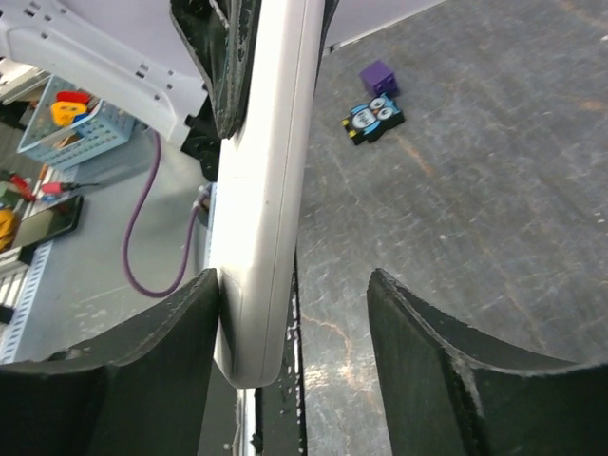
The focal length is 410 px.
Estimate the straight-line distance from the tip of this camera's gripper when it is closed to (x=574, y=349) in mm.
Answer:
284

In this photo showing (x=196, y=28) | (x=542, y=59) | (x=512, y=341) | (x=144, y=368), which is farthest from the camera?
(x=542, y=59)

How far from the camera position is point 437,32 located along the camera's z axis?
56.4cm

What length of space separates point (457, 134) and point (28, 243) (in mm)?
726

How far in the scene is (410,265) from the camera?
1.352 feet

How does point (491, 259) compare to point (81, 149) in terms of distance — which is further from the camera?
point (81, 149)

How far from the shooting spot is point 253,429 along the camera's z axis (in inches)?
15.52

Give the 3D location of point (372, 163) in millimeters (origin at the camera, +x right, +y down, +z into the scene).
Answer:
(83, -77, 498)

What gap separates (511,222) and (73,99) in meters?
0.856

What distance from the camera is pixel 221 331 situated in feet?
0.449

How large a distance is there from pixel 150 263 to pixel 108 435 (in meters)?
0.548

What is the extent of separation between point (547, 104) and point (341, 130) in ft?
0.777

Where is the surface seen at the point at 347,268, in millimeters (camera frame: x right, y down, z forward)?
(46, 43, 441)

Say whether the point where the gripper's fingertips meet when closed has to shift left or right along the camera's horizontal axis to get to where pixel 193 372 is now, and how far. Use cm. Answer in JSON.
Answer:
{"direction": "left", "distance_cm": 2.5}

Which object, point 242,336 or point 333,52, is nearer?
point 242,336

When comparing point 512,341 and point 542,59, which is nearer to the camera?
point 512,341

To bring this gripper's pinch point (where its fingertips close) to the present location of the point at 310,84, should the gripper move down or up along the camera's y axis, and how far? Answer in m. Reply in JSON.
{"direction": "up", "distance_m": 0.061}

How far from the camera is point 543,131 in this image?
0.422 meters

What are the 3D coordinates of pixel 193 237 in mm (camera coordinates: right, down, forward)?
(-153, 14, 567)

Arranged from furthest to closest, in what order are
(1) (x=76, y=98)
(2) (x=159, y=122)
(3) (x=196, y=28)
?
(1) (x=76, y=98)
(2) (x=159, y=122)
(3) (x=196, y=28)

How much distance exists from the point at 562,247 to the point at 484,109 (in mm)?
187

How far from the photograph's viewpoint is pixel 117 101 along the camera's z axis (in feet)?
1.352

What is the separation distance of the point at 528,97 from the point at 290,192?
0.432m

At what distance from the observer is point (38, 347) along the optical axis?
590 mm

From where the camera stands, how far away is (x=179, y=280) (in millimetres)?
532

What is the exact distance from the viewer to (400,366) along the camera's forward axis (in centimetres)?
10.1

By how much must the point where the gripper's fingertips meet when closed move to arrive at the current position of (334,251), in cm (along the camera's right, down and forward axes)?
(3.8, 0.9, 30.9)
